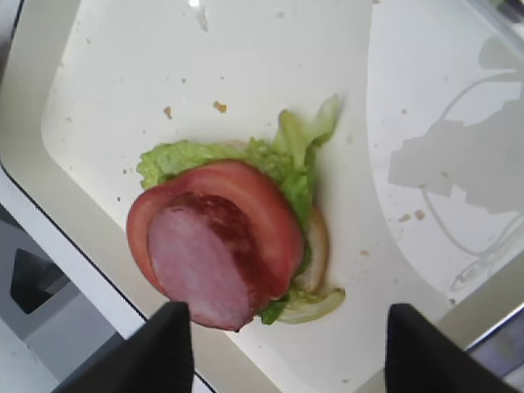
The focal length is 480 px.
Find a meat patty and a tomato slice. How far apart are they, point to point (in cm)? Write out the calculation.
Meat patty: at (205, 259), depth ≈ 19.0 cm
Tomato slice: at (234, 181), depth ≈ 18.9 cm
Offset across the image ≈ 3.3 cm
Depth offset = 19.0 - 18.9 = 0.1 cm
Total distance = sqrt(offset across the image^2 + depth offset^2) = sqrt(3.3^2 + 0.1^2) = 3.3 cm
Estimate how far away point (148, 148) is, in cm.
25.3
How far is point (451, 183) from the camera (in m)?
0.188
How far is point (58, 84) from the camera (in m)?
0.270
